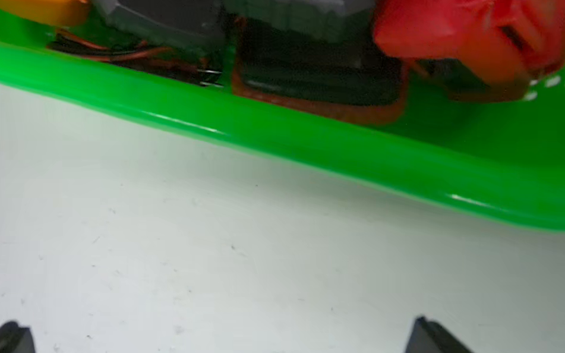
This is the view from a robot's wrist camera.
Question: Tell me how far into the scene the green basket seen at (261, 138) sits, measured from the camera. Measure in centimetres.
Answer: 13.6 cm from the camera.

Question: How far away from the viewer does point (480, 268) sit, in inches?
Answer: It's about 8.8 in away.

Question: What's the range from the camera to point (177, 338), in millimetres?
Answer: Maybe 221 mm.

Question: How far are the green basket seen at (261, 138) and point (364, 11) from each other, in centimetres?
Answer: 5.9 cm or so.

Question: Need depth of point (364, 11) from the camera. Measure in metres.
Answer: Close to 0.146 m.

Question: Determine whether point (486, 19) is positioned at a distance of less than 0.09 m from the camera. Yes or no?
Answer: No

